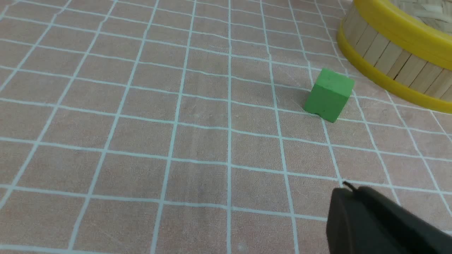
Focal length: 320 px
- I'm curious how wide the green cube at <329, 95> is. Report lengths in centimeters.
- 3.5 cm wide.
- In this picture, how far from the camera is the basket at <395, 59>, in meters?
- The depth is 0.365 m.
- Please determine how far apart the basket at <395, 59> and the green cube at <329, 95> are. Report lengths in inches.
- About 4.8 in apart.
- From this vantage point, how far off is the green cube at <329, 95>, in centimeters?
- Its depth is about 30.6 cm.
